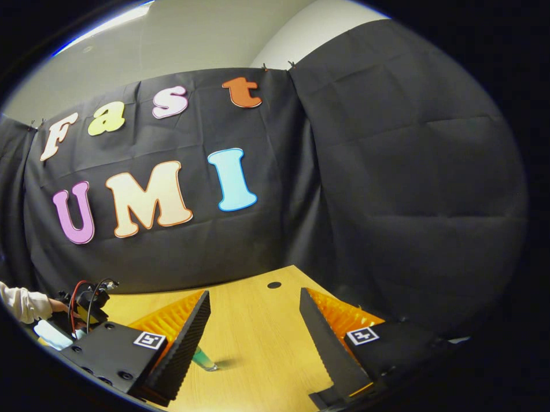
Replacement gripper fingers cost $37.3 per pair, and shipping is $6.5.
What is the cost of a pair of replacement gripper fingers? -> $37.3 per pair
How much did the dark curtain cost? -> The photo can't show that.
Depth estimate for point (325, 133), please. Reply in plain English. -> Around 95.9 centimeters.
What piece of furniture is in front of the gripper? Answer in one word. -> Table
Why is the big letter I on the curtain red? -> The letter I is blue, not red.
